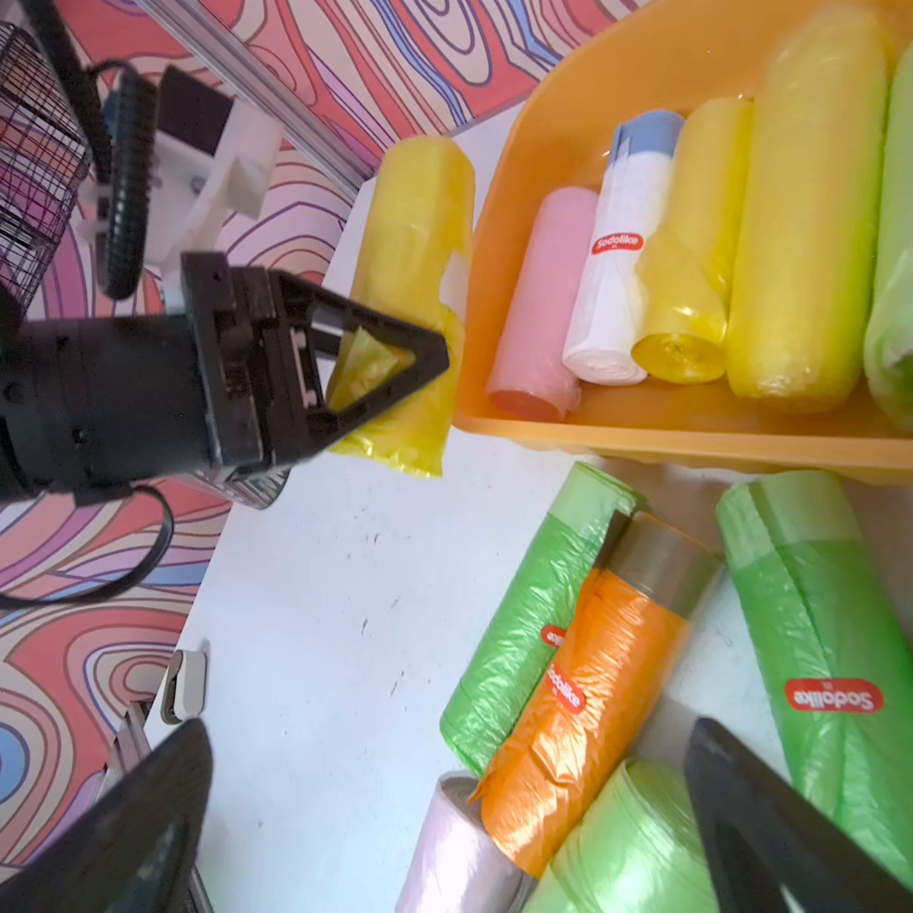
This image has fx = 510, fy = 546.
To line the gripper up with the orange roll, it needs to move 6.8 centimetres to the right.
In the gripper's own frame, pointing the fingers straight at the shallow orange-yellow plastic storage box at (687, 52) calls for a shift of 13.7 centimetres to the right and 15.1 centimetres up.
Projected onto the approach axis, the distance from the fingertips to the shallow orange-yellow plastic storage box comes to 30.2 centimetres.
